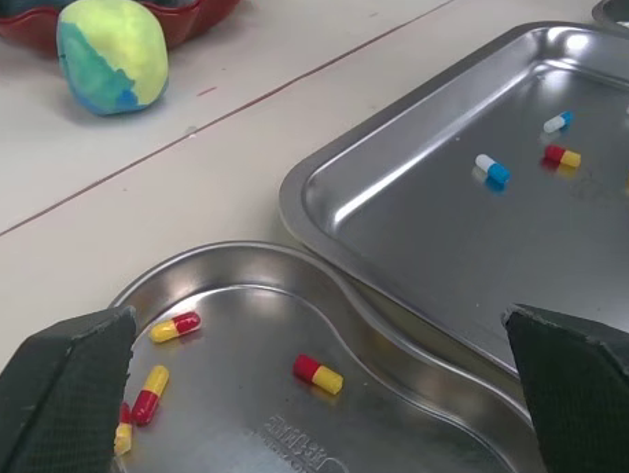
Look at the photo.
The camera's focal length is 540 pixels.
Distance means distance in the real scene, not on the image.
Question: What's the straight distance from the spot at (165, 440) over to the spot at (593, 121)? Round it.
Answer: 31cm

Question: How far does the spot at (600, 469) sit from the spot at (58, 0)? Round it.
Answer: 39cm

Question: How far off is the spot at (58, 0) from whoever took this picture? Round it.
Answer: 35cm

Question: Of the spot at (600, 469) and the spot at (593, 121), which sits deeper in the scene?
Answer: the spot at (593, 121)

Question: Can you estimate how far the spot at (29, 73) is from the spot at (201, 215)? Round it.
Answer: 22cm

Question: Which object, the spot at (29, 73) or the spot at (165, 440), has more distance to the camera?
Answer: the spot at (29, 73)

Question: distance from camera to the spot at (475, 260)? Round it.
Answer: 25cm

